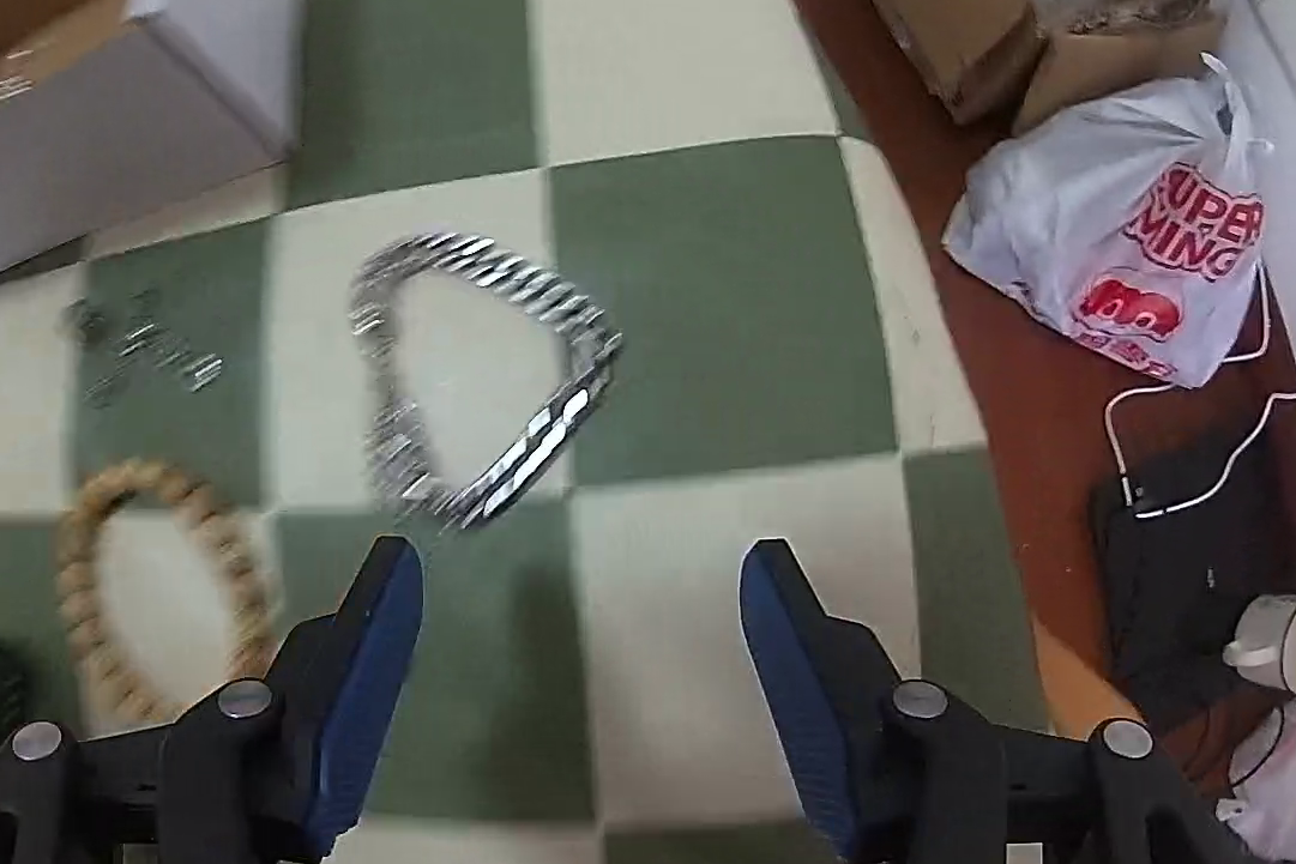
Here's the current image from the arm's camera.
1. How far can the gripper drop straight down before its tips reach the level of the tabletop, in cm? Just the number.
3.2
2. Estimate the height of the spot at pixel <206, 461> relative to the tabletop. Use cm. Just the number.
0.0
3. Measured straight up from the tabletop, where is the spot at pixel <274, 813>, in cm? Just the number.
10.1
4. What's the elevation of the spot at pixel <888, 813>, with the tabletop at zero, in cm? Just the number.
9.6
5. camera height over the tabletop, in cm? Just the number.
16.5
